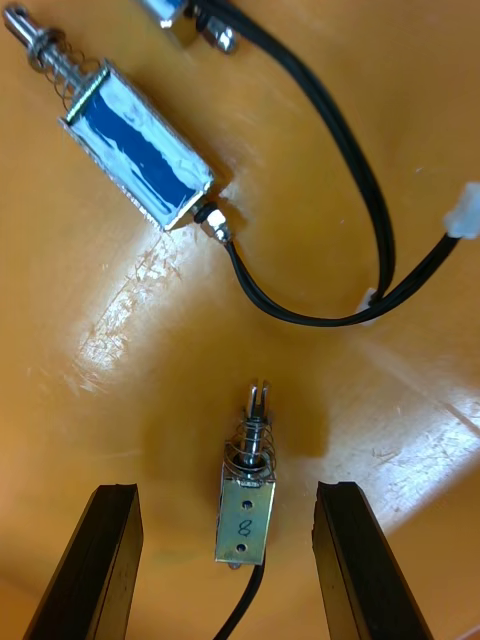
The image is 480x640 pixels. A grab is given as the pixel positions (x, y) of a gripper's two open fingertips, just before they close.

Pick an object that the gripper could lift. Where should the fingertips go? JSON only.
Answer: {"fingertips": [[181, 467], [310, 478]]}

